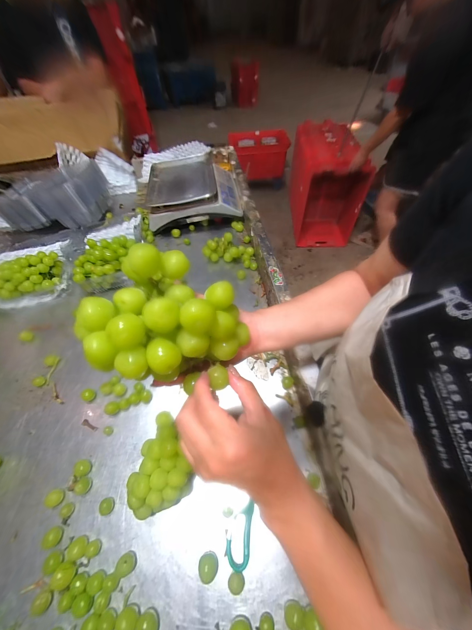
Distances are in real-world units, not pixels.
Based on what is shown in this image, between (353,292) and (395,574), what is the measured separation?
26.7cm

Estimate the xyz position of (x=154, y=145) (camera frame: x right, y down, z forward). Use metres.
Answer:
(-0.824, -1.721, 2.276)

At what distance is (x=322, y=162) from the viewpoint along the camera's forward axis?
1.53 m

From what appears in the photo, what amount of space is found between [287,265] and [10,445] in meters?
1.82

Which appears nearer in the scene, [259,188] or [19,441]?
[19,441]

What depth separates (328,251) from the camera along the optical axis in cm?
190.8

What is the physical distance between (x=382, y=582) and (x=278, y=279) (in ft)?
1.60

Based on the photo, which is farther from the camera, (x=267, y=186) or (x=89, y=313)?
(x=267, y=186)

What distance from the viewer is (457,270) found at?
0.15 m

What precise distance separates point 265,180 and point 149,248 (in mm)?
2524

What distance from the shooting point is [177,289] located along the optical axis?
235mm

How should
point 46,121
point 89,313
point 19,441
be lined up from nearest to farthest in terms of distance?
point 89,313, point 19,441, point 46,121

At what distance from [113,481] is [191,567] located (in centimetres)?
18.5

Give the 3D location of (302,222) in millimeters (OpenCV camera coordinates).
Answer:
(604, -836, 2040)

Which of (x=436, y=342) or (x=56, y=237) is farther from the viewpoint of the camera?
(x=56, y=237)

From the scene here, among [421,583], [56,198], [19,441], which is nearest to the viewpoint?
[421,583]

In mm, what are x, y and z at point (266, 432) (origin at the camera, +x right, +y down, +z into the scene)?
(25, 99, 189)

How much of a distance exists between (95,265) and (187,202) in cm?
34.3

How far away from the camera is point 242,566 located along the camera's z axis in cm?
33.3

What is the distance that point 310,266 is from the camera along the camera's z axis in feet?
6.01

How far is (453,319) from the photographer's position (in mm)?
155

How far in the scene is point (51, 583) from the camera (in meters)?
0.33

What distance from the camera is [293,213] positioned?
2001mm
